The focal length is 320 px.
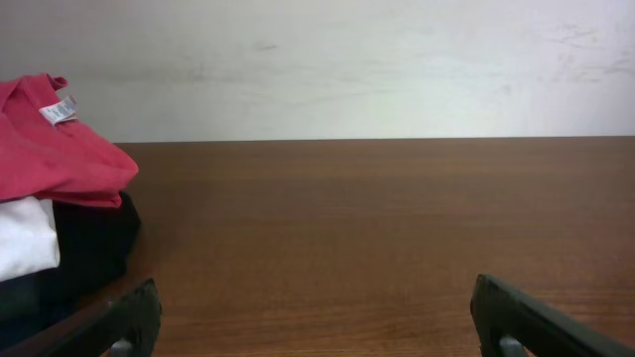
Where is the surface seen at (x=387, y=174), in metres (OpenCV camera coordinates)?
(0.108, -0.008, 0.511)

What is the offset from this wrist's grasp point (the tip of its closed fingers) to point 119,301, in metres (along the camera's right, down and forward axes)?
(-0.047, -0.004, -0.018)

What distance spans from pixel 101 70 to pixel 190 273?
0.42 m

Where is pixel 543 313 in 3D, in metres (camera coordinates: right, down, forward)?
(0.048, 0.029, 0.068)

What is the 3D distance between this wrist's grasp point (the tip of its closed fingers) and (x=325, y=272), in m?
0.24

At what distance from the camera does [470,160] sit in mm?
556

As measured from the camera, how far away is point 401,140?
624 millimetres

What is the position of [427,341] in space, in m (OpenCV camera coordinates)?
(0.090, 0.135, 0.265)

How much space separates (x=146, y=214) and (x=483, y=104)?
1.977 feet

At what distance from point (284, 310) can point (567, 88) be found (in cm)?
66.3

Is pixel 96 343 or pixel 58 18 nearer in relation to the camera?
pixel 96 343

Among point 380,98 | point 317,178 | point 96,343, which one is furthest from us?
point 380,98

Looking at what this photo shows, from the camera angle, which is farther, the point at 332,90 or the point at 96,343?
the point at 332,90

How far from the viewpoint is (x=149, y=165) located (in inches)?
20.74

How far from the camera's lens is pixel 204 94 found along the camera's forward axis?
0.57m

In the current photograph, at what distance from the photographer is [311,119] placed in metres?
0.60

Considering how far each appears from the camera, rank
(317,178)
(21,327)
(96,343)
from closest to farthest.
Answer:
1. (96,343)
2. (21,327)
3. (317,178)

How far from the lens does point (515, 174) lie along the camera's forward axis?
1.695 feet

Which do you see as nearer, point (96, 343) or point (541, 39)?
point (96, 343)

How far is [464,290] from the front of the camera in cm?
31.3

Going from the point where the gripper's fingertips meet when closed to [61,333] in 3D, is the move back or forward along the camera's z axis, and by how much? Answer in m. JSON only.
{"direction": "back", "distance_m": 0.033}

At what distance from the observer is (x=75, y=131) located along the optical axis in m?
0.31

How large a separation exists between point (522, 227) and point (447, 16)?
36.3cm

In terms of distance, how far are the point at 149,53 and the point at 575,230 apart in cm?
67.5

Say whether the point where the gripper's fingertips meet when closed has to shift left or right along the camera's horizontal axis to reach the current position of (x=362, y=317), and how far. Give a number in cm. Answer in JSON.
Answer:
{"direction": "right", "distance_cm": 4.0}

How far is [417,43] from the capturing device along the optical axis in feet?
1.81

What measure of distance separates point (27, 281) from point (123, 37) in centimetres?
42.7
